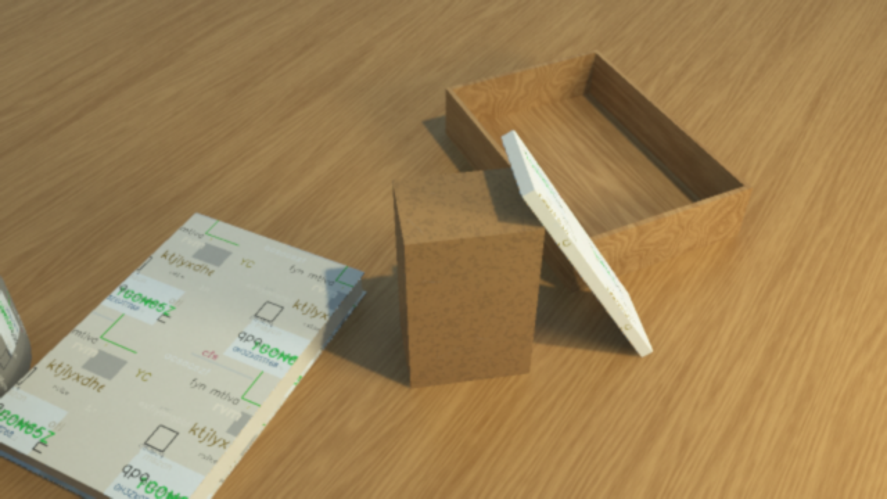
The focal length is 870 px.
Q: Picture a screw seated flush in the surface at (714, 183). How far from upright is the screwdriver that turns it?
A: About 90°.
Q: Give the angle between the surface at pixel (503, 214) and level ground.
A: About 0°.
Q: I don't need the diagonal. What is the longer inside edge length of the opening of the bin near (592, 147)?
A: About 17 cm.
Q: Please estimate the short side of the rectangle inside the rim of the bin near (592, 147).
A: About 12 cm.
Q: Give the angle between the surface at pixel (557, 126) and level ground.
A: About 0°.
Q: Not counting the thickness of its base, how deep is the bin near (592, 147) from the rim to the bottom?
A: About 4 cm.
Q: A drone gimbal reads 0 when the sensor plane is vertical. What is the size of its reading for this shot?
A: About 44°.
